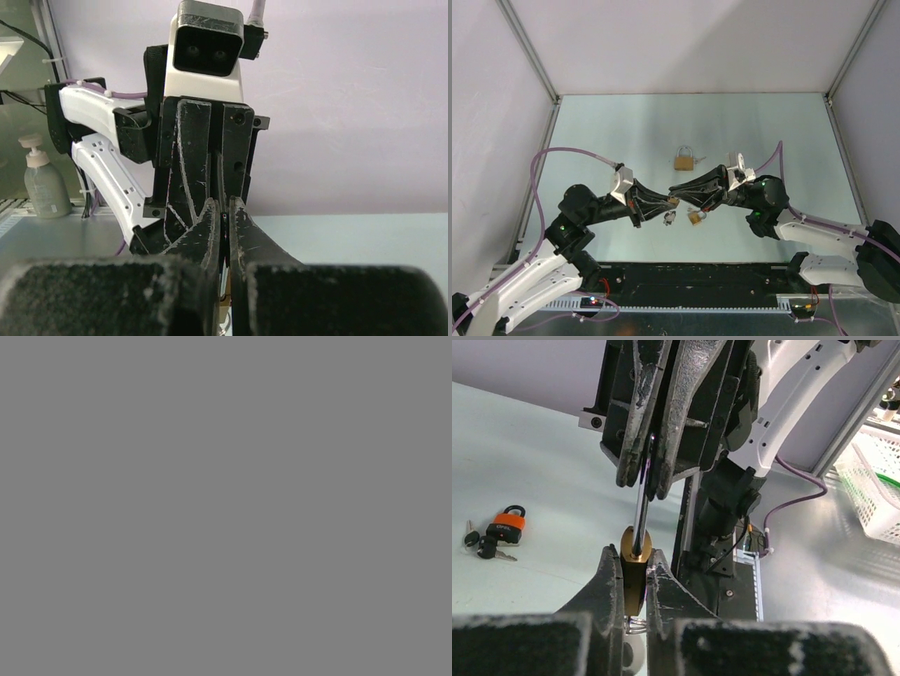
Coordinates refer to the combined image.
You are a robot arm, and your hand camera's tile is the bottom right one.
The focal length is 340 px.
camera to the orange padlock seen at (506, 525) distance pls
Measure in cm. 45.8 centimeters
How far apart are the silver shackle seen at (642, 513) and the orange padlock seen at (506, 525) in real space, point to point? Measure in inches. 16.2 inches
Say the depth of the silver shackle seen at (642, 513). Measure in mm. 117 millimeters
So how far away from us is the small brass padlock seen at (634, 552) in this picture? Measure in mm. 124 millimeters
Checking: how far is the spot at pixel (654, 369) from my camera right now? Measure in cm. 12.9 centimeters
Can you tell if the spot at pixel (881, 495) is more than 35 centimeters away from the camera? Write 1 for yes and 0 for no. 1
